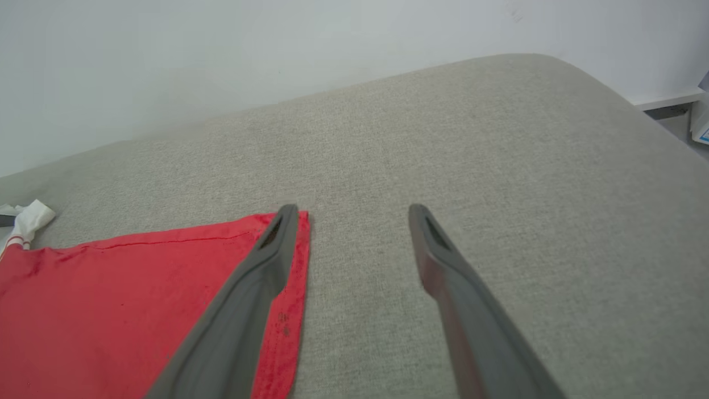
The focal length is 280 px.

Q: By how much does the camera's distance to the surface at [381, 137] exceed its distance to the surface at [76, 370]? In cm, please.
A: 10.3 cm
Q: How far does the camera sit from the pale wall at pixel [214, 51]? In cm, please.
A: 48.5 cm
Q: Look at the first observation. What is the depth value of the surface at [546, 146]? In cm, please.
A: 22.8 cm
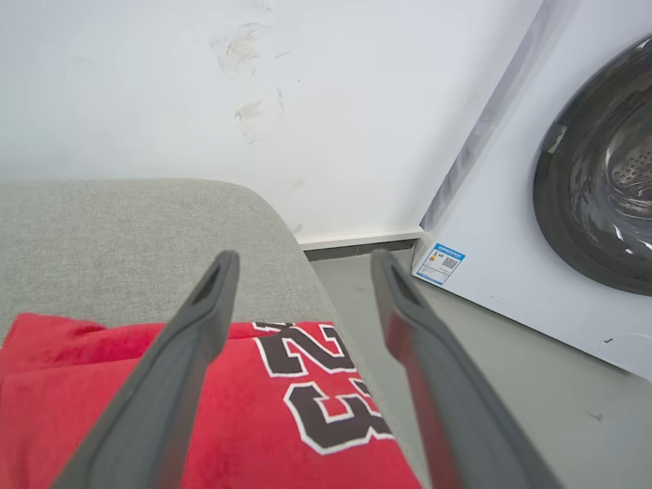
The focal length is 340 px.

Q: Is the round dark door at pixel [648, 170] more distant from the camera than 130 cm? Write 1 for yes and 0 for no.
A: 0
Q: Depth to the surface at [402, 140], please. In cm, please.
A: 69.5 cm
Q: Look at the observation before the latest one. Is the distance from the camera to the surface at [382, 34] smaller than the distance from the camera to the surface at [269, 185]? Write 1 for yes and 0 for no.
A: 0
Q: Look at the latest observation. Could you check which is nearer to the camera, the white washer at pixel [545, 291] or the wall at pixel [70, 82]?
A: the wall
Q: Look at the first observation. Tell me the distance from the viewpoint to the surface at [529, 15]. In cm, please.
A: 48.1 cm
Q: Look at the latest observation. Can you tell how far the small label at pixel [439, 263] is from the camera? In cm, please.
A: 84.4 cm
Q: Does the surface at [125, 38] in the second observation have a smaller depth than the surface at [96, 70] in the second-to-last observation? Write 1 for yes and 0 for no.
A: 1
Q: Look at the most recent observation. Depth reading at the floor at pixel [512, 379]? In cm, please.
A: 70.3 cm
